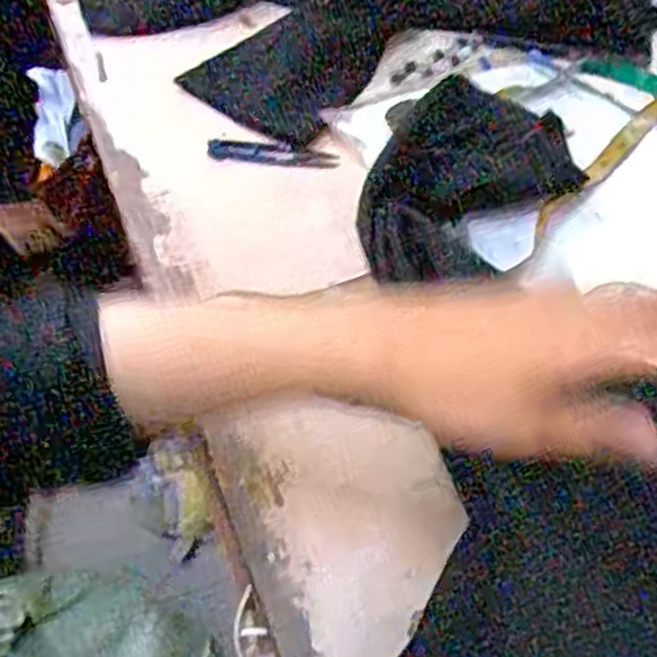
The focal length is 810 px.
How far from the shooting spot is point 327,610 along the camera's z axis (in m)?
0.42

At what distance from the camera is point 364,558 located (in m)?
0.44

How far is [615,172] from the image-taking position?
0.62 m

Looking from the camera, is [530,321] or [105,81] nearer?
[530,321]

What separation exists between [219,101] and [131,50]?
4.05 inches

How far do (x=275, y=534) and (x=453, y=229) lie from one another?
25.5cm

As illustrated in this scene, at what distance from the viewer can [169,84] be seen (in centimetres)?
72.4

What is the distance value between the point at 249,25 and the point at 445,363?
54.8 centimetres

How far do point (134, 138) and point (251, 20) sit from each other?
0.592ft

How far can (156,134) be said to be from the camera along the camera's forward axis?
706 mm

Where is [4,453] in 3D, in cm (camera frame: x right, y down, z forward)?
(-15.5, 6.0, 39.3)

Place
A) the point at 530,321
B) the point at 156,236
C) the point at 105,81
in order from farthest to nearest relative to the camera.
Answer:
1. the point at 105,81
2. the point at 156,236
3. the point at 530,321

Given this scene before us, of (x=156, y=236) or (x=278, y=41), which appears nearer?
(x=156, y=236)

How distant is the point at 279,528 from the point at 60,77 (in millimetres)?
558

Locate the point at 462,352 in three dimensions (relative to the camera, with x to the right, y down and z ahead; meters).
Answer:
(0.058, 0.010, 0.343)

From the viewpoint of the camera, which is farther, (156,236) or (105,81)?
(105,81)

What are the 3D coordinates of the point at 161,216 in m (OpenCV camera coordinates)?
(-0.128, -0.087, 0.623)

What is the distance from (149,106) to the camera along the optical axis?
0.72m

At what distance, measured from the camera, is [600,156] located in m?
0.63

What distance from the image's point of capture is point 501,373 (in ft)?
1.13

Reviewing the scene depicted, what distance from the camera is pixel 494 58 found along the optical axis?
737 millimetres

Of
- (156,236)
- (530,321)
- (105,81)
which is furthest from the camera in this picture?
(105,81)

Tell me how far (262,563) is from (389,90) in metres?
0.43
